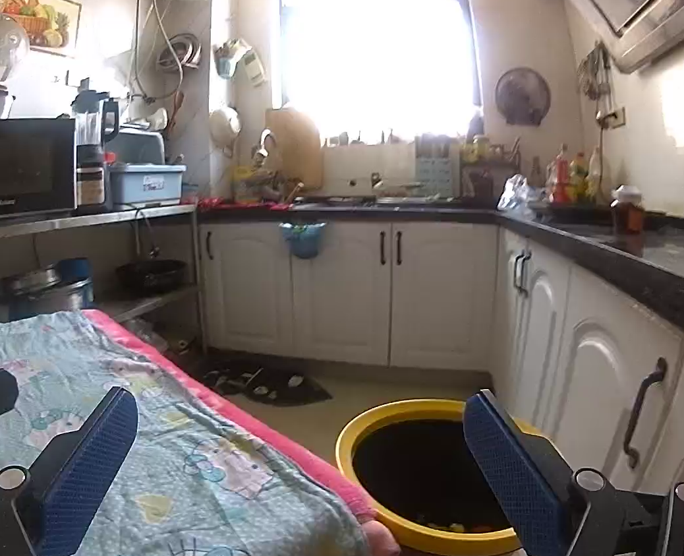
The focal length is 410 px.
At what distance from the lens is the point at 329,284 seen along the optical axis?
1620 millimetres

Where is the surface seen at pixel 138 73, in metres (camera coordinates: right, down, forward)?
(-0.987, -1.032, 1.645)

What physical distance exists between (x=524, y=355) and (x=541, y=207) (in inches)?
15.75

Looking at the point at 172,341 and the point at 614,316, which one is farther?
the point at 172,341

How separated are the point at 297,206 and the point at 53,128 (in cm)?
98.2

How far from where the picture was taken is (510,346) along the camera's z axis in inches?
46.47

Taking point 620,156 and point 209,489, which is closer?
point 209,489

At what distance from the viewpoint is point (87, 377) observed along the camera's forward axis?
0.461 m

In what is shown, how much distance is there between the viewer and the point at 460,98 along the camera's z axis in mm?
1941

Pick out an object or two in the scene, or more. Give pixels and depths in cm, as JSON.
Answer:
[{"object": "dark mat", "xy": [267, 383], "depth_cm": 164.0}, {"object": "cloth", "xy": [172, 481], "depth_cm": 29.7}]

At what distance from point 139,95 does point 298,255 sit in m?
1.173

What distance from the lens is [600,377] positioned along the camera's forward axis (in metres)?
0.467

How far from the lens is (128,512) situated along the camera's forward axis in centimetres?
24.7

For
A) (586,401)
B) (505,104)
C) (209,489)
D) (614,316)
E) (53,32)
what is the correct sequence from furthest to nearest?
(505,104), (53,32), (586,401), (614,316), (209,489)

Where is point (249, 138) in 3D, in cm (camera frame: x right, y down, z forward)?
(-50.4, -77.8, 212.0)

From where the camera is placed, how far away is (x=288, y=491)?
0.983ft

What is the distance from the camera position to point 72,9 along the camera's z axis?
1174 mm

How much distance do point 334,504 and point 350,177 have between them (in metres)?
1.920
